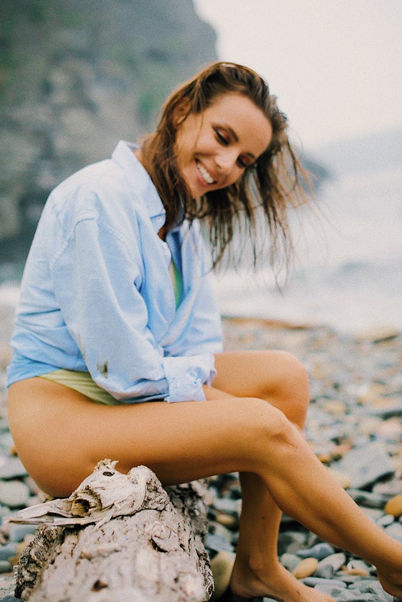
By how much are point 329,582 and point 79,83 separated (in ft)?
43.9

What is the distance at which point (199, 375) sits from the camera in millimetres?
1448

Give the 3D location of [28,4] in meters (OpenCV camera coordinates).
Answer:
(-4.20, -7.22, 12.96)

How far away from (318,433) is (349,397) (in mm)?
682

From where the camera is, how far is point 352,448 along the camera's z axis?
8.16ft

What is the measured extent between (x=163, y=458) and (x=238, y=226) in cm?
109

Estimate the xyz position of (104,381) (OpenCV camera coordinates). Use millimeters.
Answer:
(-243, 205, 1346)

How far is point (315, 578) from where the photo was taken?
1640 millimetres

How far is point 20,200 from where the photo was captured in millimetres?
10953

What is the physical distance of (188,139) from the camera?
5.55ft

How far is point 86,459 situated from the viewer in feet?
4.28

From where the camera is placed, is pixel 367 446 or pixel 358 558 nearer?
pixel 358 558

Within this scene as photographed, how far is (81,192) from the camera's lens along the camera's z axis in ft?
4.51

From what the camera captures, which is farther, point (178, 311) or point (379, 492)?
point (379, 492)

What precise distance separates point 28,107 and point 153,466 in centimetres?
1255

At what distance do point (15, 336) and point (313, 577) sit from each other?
1.17 metres

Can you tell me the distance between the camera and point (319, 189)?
13.9m

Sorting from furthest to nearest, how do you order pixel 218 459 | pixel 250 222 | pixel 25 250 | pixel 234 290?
1. pixel 25 250
2. pixel 234 290
3. pixel 250 222
4. pixel 218 459

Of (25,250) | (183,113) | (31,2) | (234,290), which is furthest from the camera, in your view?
(31,2)

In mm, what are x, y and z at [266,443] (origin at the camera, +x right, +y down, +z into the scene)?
(153, 334, 1252)

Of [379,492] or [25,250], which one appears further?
[25,250]

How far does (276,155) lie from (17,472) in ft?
5.48

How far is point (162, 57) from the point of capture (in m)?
15.8
